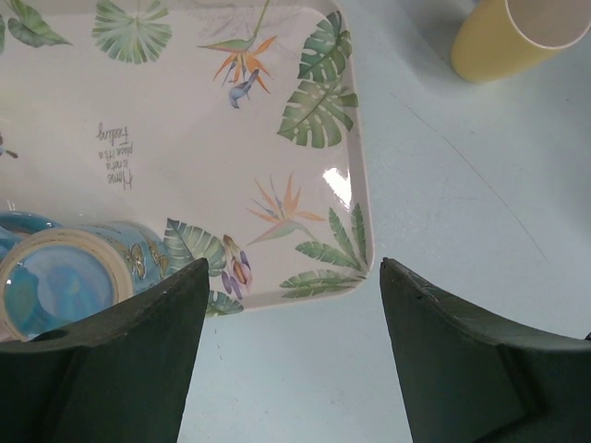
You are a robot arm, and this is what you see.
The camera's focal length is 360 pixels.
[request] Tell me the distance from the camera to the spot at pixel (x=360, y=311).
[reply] Somewhere near 0.372 metres.
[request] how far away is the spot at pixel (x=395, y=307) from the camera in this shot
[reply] 0.126 metres from the camera.
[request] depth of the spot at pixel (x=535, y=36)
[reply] It's about 0.339 metres away.
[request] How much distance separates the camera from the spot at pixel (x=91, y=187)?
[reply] Its depth is about 0.332 metres.
